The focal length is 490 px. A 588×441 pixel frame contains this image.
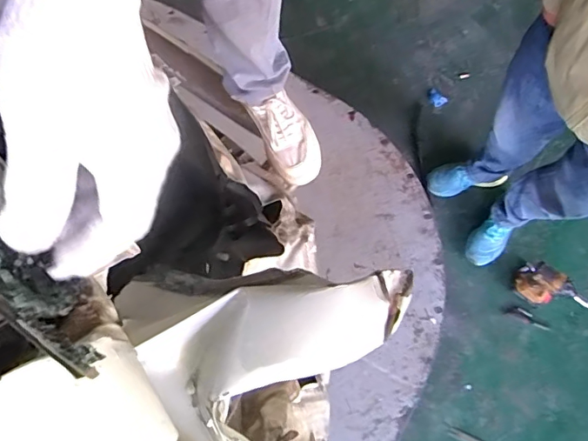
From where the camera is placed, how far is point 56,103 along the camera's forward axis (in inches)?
9.62

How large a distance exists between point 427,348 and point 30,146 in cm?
127.2

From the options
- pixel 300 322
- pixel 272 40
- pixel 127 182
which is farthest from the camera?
pixel 272 40

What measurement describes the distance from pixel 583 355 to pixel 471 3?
1.363 meters

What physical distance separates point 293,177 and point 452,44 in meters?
1.194

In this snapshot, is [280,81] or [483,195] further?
[483,195]

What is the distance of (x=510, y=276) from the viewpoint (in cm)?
152.2

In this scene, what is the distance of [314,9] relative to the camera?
6.179ft

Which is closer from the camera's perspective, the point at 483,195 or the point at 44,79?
the point at 44,79

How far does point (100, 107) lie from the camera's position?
0.827 ft

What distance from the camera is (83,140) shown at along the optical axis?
257 millimetres

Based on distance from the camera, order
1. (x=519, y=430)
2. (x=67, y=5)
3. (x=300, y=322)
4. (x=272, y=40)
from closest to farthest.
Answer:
1. (x=67, y=5)
2. (x=300, y=322)
3. (x=272, y=40)
4. (x=519, y=430)

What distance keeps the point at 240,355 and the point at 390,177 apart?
1.256 meters

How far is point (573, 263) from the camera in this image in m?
1.554

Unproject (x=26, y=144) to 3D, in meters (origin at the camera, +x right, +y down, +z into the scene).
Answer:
(-0.123, -0.036, 0.249)

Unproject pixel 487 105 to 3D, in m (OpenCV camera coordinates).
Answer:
(0.686, -0.406, 1.662)

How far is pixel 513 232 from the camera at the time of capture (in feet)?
5.012

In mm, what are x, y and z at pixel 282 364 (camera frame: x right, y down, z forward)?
(-7, 110, 384)

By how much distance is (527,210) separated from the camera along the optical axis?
1390mm

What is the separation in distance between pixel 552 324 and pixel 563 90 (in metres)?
0.999

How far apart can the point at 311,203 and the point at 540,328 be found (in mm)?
810

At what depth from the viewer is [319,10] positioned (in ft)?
6.219
